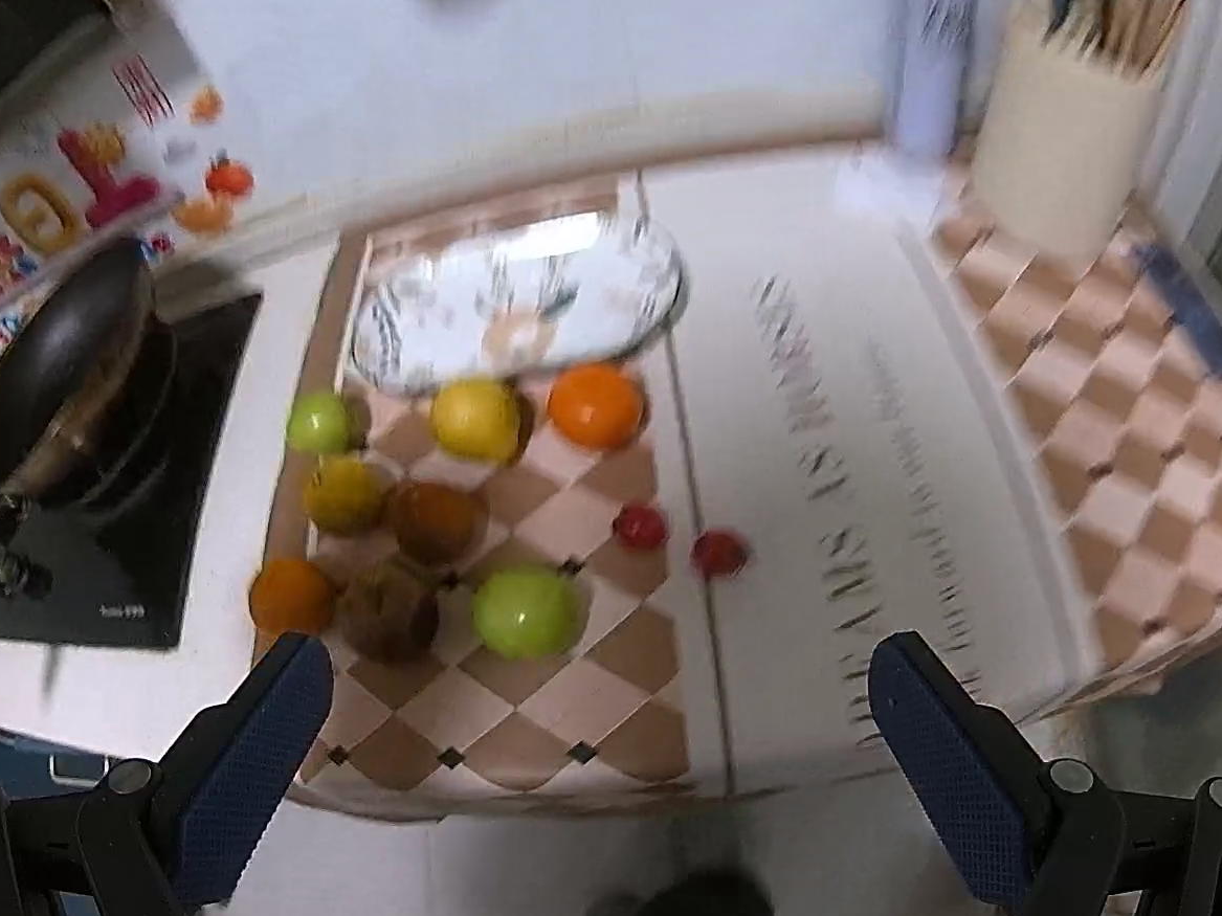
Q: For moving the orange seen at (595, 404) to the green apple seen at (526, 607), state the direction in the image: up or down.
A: down
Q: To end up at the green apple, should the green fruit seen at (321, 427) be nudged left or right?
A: right
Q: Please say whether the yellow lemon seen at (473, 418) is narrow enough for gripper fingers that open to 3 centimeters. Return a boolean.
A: false
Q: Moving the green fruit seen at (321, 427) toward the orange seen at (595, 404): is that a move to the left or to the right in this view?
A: right
